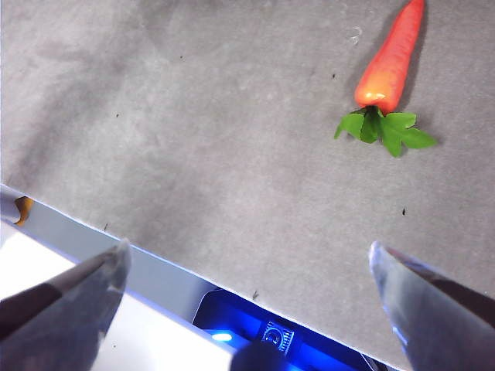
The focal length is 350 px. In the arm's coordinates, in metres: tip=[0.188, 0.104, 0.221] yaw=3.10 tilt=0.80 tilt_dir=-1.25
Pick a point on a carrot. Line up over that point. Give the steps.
Carrot: pixel (390, 62)
Where the gripper would land: (331, 292)
Error right in the image ≈ 0.076 m
Error up in the image ≈ 0.204 m
Image right, in the arm's axes = (cos(yaw), sin(yaw)) = (cos(3.10), sin(3.10)) = (-0.999, 0.042)
Image up, in the arm's axes = (-sin(yaw), cos(yaw)) = (-0.042, -0.999)
Move = error right × image right + error up × image up = 0.076 × (-0.999, 0.042) + 0.204 × (-0.042, -0.999) = (-0.084, -0.201) m
Goal = tip + move = (0.188, 0.104) + (-0.084, -0.201) = (0.104, -0.097) m
Distance to move = √((-0.084)² + (-0.201)²) = 0.218 m
Lined up already (within 0.02 m)? 0.218 ≥ 0.02, so no
